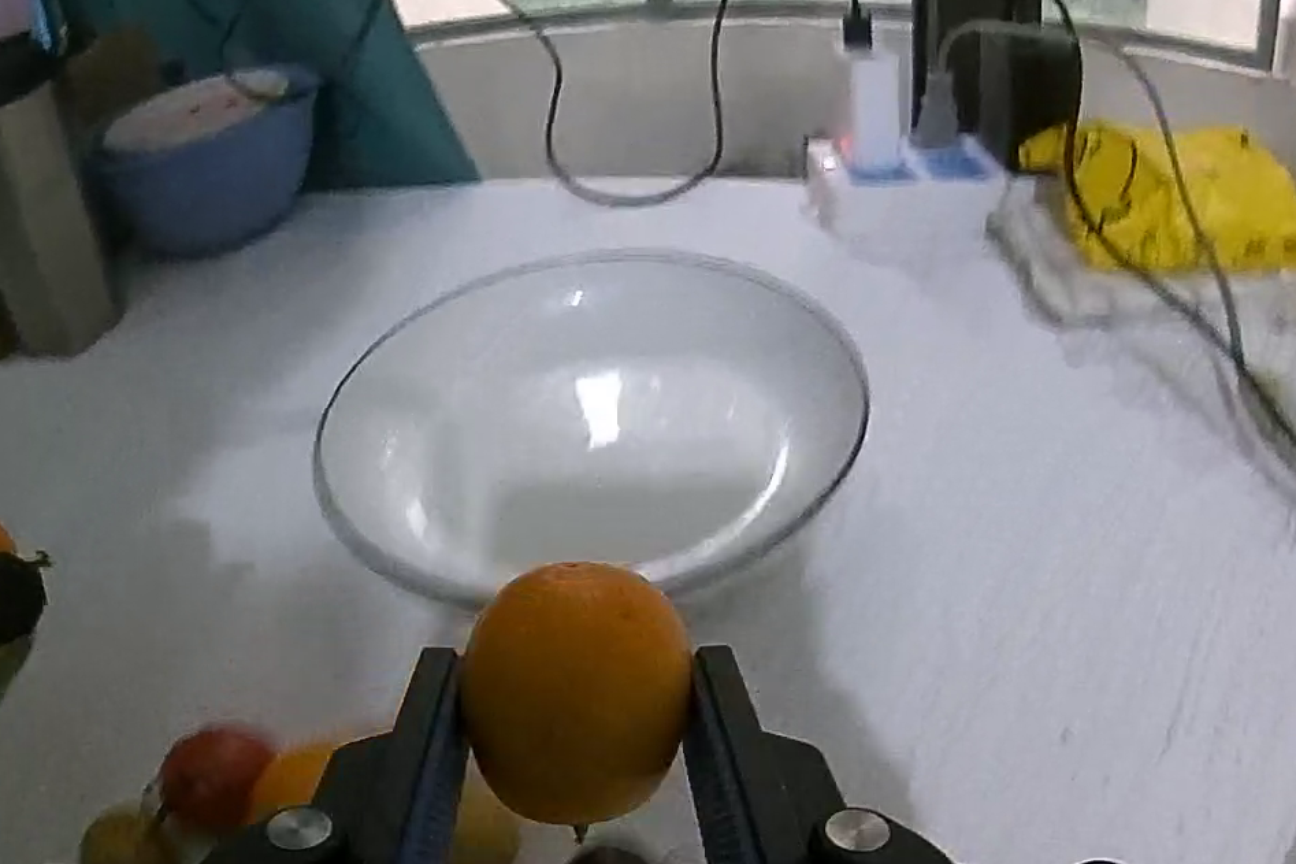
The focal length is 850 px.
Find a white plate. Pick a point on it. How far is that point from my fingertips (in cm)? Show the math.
Where the fingertips would meet: pixel (579, 679), depth ≈ 12.9 cm
White plate: pixel (656, 415), depth ≈ 28.9 cm
Forward = object depth - fingertip depth = 28.9 - 12.9 = 16.0 cm
Right of the fingertips ≈ 2.8 cm
Down from the fingertips ≈ -4.7 cm
Total distance = √(forward² + right² + down²) = √(16.0² + 2.8² + (-4.7)²) = 16.9 cm
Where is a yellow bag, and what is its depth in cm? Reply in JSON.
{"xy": [1250, 206], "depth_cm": 25.9}
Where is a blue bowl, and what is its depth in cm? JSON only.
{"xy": [200, 169], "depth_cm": 40.5}
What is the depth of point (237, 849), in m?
0.074
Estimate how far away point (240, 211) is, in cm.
44.4
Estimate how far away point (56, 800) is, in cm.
20.0
